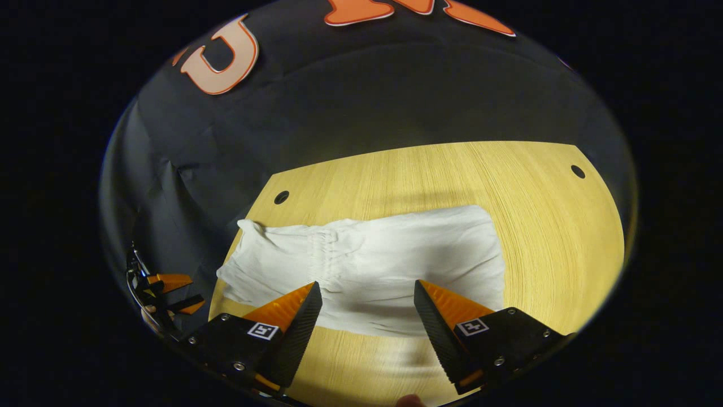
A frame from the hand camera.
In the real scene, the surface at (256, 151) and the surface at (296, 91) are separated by 267 mm, point to point.
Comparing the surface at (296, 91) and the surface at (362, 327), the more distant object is the surface at (296, 91).
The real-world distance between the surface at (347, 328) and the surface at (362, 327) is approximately 22 mm.
